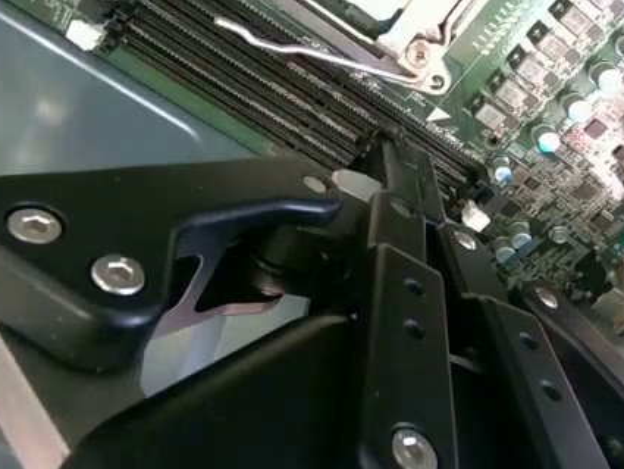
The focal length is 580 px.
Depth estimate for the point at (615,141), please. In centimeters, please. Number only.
20.9
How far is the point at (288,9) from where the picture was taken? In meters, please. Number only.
0.193
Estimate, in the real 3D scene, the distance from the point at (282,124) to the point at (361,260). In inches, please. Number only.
4.9
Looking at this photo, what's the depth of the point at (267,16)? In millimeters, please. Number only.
196
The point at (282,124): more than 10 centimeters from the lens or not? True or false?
true
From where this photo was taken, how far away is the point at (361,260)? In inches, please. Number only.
4.1
